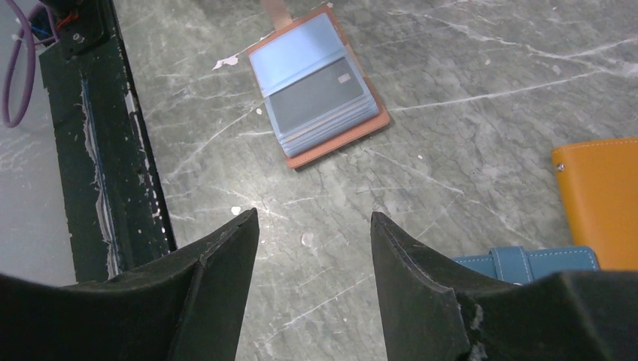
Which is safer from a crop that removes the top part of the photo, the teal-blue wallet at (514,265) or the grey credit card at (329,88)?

the teal-blue wallet

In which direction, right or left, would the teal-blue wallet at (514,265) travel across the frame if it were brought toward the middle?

left

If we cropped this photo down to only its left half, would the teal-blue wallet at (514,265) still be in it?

no

